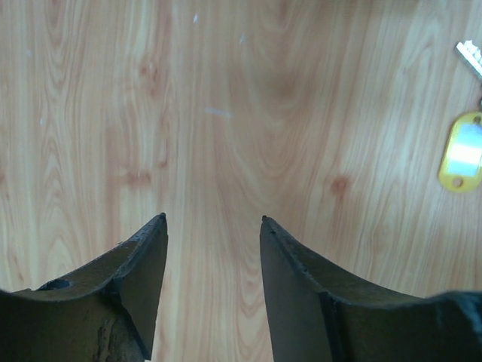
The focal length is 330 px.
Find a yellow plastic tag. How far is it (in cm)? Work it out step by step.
Location: (471, 139)
Endpoints: (456, 191), (479, 112)
Size in the image = √((479 − 456)² + (191 − 112)²) = 82 px
Physical size ≈ 4.9 cm
Distance from the camera = focal length × physical size ÷ size in the image = 330 × 4.9 ÷ 82 = 19.7 cm
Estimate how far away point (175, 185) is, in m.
0.276
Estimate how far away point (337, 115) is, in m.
0.220
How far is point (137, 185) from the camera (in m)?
0.291
